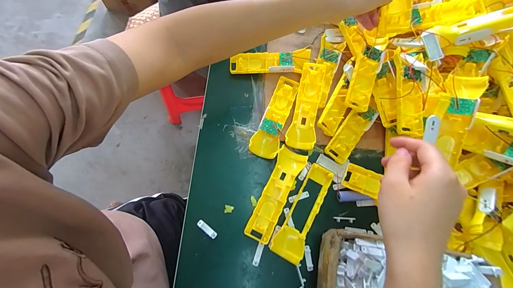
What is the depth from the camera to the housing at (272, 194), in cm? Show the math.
Edge pixels: (295, 152), (256, 240)
Real span across the line of sight ≈ 16.5 cm
Span in pixels = √((295 - 256)² + (240 - 152)²) = 96 px
Focal length ≈ 230 px
Distance from the camera = focal length · real span / span in pixels = 230 · 16.5 / 96 = 39.5 cm
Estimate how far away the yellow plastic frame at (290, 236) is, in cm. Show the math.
Edge pixels: (329, 171), (283, 258)
Real span across the line of sight ≈ 16.5 cm
Span in pixels = √((329 - 283)² + (258 - 171)²) = 98 px
Distance from the camera = focal length · real span / span in pixels = 230 · 16.5 / 98 = 38.7 cm
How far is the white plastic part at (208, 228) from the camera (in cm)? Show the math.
Edge pixels: (198, 221), (216, 237)
Real span across the line of sight ≈ 4.0 cm
Span in pixels = √((216 - 198)² + (237 - 221)²) = 24 px
Distance from the camera = focal length · real span / span in pixels = 230 · 4.0 / 24 = 38.3 cm
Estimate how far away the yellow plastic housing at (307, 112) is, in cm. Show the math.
Edge pixels: (310, 62), (298, 149)
Real span across the line of sight ≈ 16.4 cm
Span in pixels = √((310 - 298)² + (149 - 62)²) = 88 px
Distance from the camera = focal length · real span / span in pixels = 230 · 16.4 / 88 = 42.9 cm
